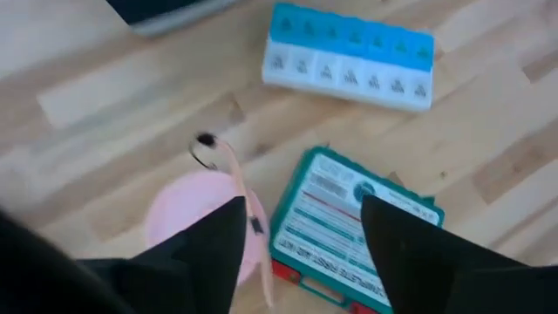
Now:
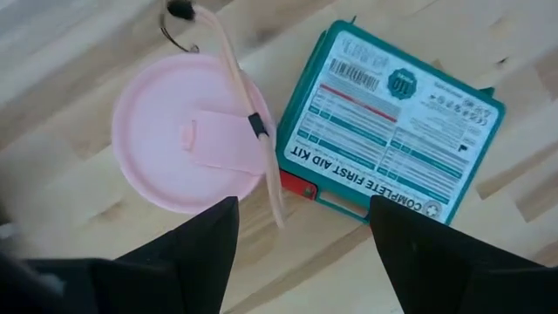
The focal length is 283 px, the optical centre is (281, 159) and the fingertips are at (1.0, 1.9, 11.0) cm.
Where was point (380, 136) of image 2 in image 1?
[349, 233]
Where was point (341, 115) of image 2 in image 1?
[319, 215]
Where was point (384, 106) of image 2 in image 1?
[352, 210]
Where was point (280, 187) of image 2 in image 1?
[271, 274]
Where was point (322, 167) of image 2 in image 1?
[304, 257]
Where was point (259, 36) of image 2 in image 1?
[258, 150]
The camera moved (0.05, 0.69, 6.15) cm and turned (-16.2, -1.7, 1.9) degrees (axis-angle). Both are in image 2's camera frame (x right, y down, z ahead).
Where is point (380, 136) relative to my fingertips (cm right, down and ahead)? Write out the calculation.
Match in image 1: (349, 233)
Lens distortion: small
Corrected for the turn = (349, 233) rotated by (16.2, 1.7, -1.9) degrees = (357, 149)
Shift in x = 357 - 380 = -23 px
Pixels from centre = 357 - 281 = 76 px
Depth = (focal length × move right - pixels from centre × move ahead) / shift = (283 × 0.05 - 76 × 6.15) / (-23) = (14.15 - 467.4) / (-23) = -453.25 / (-23) = 19.7 cm
Right of the camera = (x - centre x) × depth / focal length = (380 - 281) × 19.7 / 283 = 6.9 cm
Down from the camera = (y - centre y) × depth / focal length = (136 - 159) × 19.7 / 283 = -1.6 cm
From the fingertips = (right, down, depth) - fingertips = (6.9, -1.6, 19.7) - (1.0, 1.9, 11.0) = (5.9, -3.5, 8.7) cm
Is that point where the fingertips would close? no
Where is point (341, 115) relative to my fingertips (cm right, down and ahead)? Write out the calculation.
Match in image 1: (319, 215)
Lens distortion: small
Corrected for the turn = (319, 215) rotated by (16.2, 1.7, -1.9) degrees = (328, 133)
Shift in y = 133 - 115 = 18 px
Pixels from centre = 133 - 159 = -26 px
Depth = (focal length × move down - pixels from centre × move ahead) / shift = (283 × 0.69 - (-26) × 6.15) / 18 = (195.27 - (-159.9)) / 18 = 355.17 / 18 = 19.7 cm
Right of the camera = (x - centre x) × depth / focal length = (341 - 281) × 19.7 / 283 = 4.2 cm
Down from the camera = (y - centre y) × depth / focal length = (115 - 159) × 19.7 / 283 = -3.1 cm
From the fingertips = (right, down, depth) - fingertips = (4.2, -3.1, 19.7) - (1.0, 1.9, 11.0) = (3.2, -5.0, 8.7) cm
Is that point where the fingertips would close? no
